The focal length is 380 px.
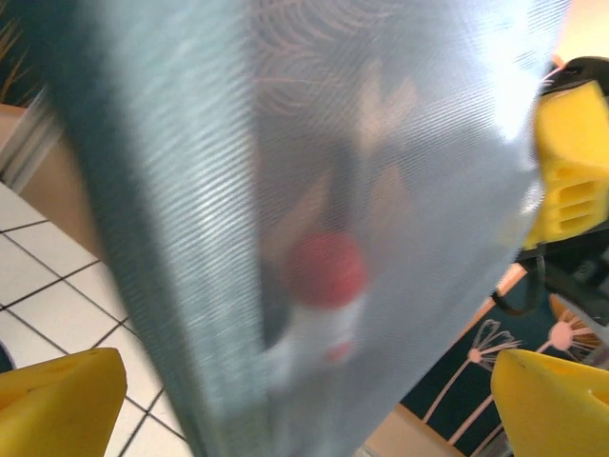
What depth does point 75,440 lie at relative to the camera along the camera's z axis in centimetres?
7.5

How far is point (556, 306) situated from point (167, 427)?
644 mm

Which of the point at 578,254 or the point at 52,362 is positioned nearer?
the point at 52,362

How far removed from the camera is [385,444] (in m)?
0.743

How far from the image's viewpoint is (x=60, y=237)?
0.586 m

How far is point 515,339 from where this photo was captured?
66.8cm

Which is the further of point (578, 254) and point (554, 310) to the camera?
point (554, 310)

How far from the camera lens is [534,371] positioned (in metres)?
0.079

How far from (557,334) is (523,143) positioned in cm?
70.7

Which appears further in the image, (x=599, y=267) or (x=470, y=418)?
(x=470, y=418)

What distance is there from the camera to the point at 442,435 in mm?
728

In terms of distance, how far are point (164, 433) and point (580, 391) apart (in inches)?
18.63

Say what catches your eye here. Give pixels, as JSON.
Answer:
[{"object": "red cap", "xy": [324, 272]}, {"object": "pencil case", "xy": [314, 144]}]

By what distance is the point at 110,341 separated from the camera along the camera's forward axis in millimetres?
492

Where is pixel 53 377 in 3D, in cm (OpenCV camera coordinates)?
(-4.9, 2.9, 7.4)

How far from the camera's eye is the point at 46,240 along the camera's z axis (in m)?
0.559

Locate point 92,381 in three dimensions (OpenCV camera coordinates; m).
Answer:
(-0.045, 0.032, 0.080)
